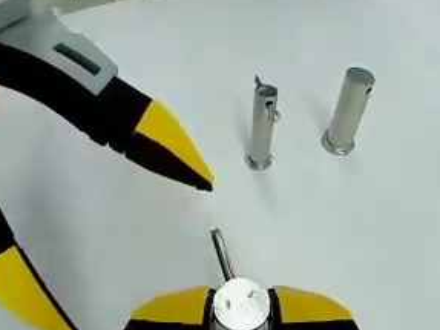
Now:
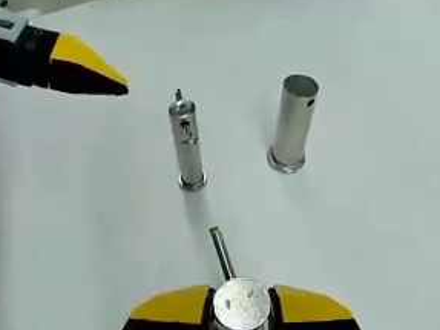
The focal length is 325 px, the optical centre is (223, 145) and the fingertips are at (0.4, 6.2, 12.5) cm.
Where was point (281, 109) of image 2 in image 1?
[340, 97]
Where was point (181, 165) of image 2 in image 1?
[250, 145]
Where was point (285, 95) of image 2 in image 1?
[346, 84]
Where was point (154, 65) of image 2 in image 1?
[183, 65]
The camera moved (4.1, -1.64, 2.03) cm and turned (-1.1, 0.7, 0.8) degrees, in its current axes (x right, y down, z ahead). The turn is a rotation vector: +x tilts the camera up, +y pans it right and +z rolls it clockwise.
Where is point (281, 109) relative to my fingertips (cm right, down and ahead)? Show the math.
Match in image 1: (340, 97)
Lens distortion: too large to triangulate
Estimated depth ≈ 18.2 cm
Right of the camera = (x - centre x) * depth / focal length = (281 - 223) * 18.2 / 325 = 3.2 cm
Down from the camera = (y - centre y) * depth / focal length = (109 - 145) * 18.2 / 325 = -2.0 cm
From the fingertips = (right, down, depth) - fingertips = (3.2, -2.0, 18.2) - (0.4, 6.2, 12.5) = (2.8, -8.2, 5.7) cm
Between the fingers? no
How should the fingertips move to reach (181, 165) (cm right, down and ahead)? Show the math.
Match in image 1: (250, 145)
Lens distortion: small
Corrected for the turn = (250, 145) rotated by (1.1, -0.7, -0.8) degrees = (246, 138)
Disparity in x = 246 - 181 = 65 px
Pixels from centre = 246 - 223 = 23 px
Depth = (focal length * move right - pixels from centre * move ahead) / disparity = (325 * 4.1 - 23 * 2.03) / 65 = (1332.5 - 46.69) / 65 = 1285.81 / 65 = 19.8 cm
Right of the camera = (x - centre x) * depth / focal length = (181 - 223) * 19.8 / 325 = -2.6 cm
Down from the camera = (y - centre y) * depth / focal length = (165 - 145) * 19.8 / 325 = 1.2 cm
From the fingertips = (right, down, depth) - fingertips = (-2.6, 1.2, 19.8) - (0.4, 6.2, 12.5) = (-3.0, -5.0, 7.3) cm
Between the fingers? no
